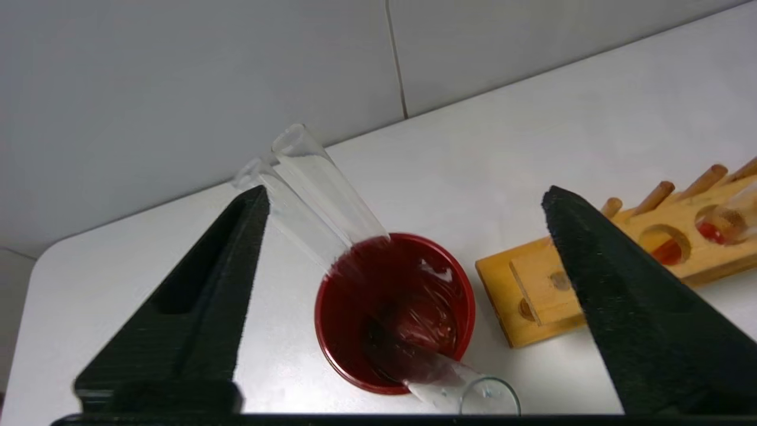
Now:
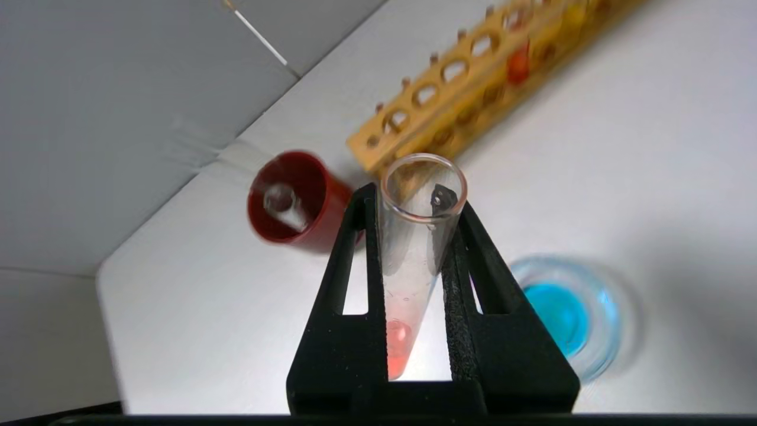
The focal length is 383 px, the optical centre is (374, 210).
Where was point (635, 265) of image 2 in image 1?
out of view
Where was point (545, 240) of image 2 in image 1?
out of view
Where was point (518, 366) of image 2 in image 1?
on the gripper
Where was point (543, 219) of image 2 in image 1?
out of view
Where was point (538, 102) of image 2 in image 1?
[750, 287]
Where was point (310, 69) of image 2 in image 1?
[422, 112]
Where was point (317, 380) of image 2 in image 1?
on the gripper
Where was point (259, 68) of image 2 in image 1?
[370, 89]
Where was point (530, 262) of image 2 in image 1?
out of view
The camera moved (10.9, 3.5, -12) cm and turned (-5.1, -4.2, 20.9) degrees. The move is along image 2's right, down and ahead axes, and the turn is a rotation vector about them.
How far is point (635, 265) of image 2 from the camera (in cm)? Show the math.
Same point in image 1: out of view, so can't triangulate
Depth ≈ 28.2 cm
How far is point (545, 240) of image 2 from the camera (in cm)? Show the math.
Same point in image 1: out of view, so can't triangulate
Depth ≈ 31.2 cm
